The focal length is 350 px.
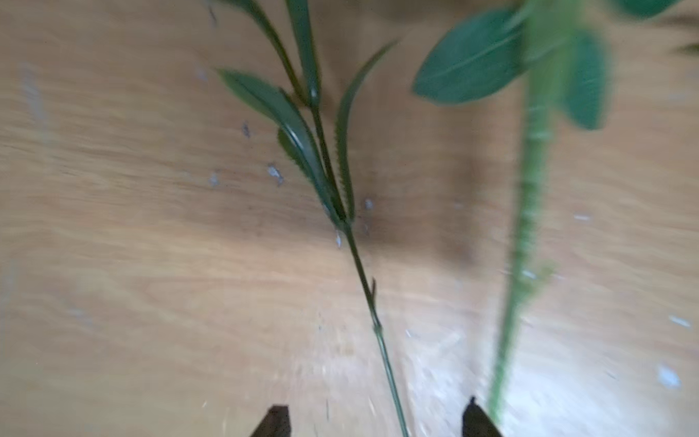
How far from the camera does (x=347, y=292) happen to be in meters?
0.14

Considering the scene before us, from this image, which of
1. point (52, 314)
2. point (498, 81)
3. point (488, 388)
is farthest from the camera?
point (52, 314)

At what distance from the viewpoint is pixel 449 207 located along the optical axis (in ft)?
0.41

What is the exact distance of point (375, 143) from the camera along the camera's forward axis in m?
0.12

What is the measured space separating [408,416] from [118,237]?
0.14 m

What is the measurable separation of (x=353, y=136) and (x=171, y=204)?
0.08m

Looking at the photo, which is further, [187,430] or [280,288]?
[187,430]

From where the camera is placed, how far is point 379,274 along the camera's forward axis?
5.25 inches

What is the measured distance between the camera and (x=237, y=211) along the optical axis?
0.14 meters

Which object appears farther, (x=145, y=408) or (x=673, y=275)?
(x=145, y=408)

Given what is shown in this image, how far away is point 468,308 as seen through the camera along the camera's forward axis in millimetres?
130

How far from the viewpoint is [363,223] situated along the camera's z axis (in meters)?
0.13

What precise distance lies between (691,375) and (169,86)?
0.22m

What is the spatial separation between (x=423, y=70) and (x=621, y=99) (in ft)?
0.21

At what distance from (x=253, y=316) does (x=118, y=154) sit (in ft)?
0.27

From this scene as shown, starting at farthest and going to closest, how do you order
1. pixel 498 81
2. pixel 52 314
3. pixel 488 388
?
pixel 52 314
pixel 488 388
pixel 498 81

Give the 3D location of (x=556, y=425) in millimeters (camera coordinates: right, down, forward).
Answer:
(83, 78, 133)

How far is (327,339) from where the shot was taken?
14.3 centimetres

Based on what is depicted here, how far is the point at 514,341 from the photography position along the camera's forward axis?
129 mm

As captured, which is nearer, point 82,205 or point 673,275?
point 673,275

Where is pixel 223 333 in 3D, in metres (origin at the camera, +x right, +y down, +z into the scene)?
(-0.053, 0.046, 0.150)

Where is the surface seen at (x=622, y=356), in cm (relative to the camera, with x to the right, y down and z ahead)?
(10.3, 4.9, 12.4)

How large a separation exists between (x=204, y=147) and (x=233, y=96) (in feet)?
0.07
